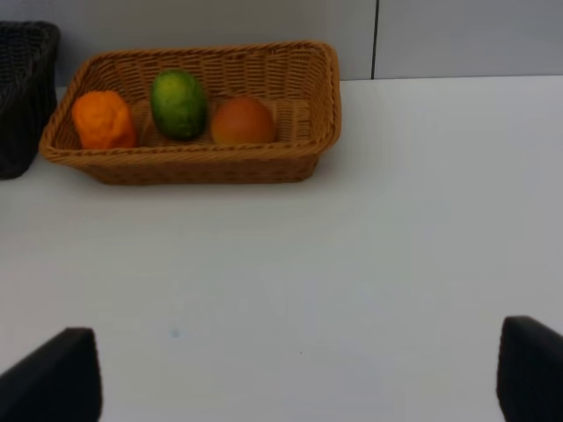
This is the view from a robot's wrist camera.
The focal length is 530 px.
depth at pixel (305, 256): 480 mm.
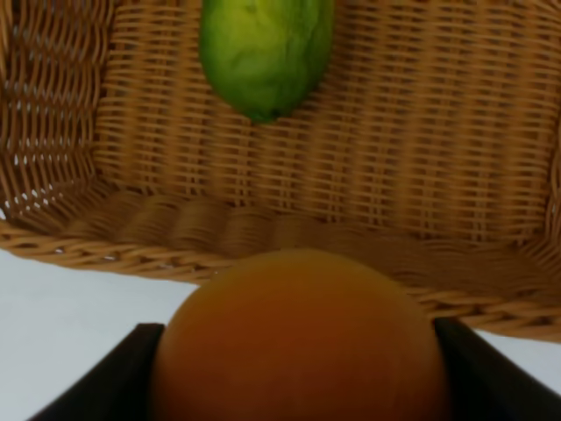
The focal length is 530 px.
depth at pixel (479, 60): 277 mm.
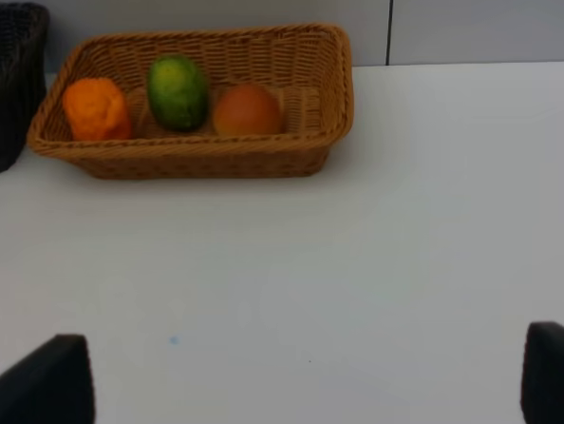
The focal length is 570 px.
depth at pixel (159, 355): 428 mm.
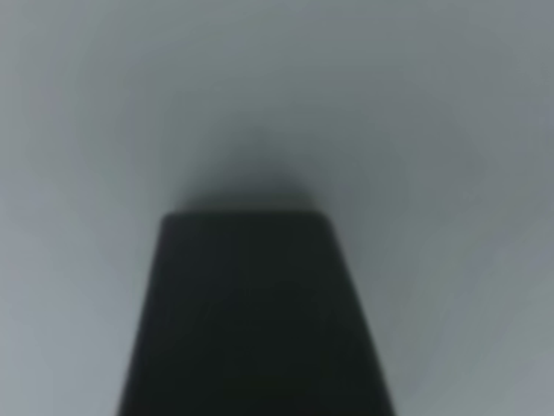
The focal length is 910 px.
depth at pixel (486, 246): 193 mm.
